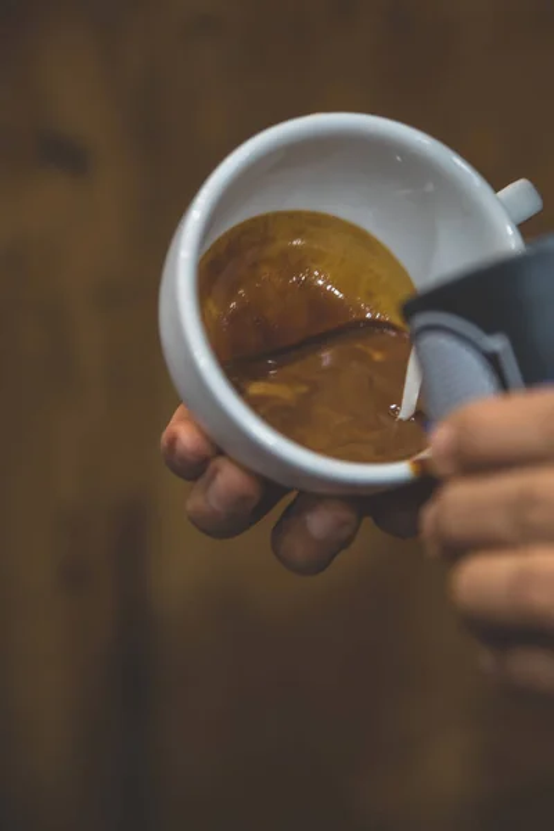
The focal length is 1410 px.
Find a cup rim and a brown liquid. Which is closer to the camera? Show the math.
Cup rim: pixel (191, 279), depth: about 36.8 cm
Brown liquid: pixel (313, 333), depth: about 42.3 cm
Depths: 36.8 < 42.3
Closer: cup rim
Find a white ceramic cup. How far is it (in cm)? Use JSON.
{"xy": [351, 191], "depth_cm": 41.7}
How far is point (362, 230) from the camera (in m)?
0.427
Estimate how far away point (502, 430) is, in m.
0.316
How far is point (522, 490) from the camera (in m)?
0.315
